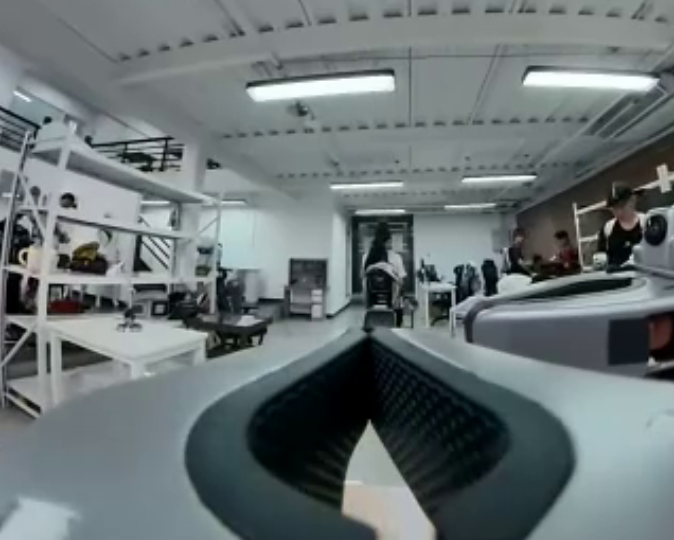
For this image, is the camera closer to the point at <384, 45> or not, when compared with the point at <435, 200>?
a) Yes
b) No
a) Yes
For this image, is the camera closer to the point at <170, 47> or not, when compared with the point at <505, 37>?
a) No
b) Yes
a) No
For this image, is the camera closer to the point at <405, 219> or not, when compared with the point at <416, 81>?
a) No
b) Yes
a) No
